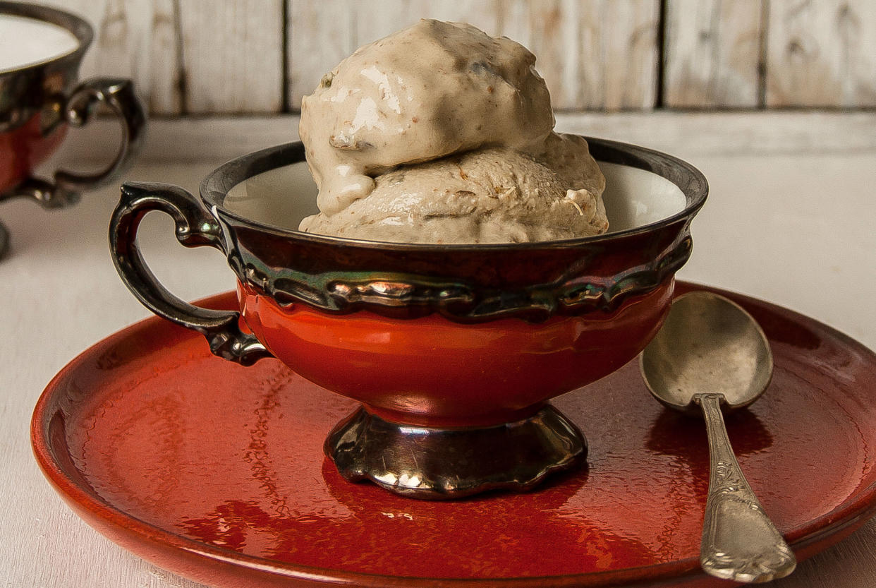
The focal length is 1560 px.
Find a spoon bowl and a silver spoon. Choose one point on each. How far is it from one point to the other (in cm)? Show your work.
Spoon bowl: at (708, 353), depth ≈ 35.2 cm
Silver spoon: at (716, 381), depth ≈ 34.6 cm
Gap in the image plane ≈ 0.6 cm
Depth gap = 35.2 - 34.6 = 0.6 cm
Total distance = √(gap in the image plane² + depth gap²) = √(0.6² + 0.6²) = 0.8 cm
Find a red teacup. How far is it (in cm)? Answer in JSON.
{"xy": [430, 315], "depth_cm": 28.4}
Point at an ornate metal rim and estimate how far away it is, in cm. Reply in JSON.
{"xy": [599, 151], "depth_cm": 35.0}
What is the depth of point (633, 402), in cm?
34.6
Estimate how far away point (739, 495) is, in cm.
28.9
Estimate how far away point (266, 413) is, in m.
0.341
